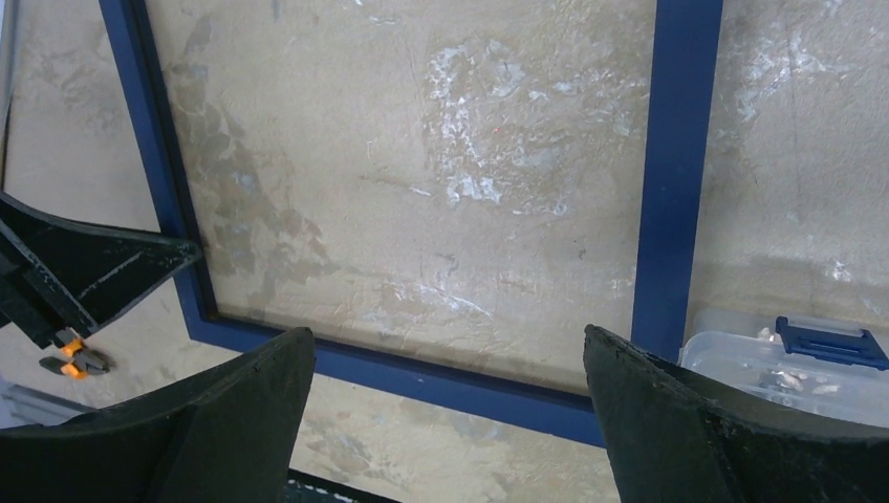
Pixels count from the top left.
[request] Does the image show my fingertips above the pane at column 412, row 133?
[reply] No
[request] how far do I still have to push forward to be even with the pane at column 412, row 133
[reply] About 0.124 meters
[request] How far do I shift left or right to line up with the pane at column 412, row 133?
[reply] Left: 0.018 meters
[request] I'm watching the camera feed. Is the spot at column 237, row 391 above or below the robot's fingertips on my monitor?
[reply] Below
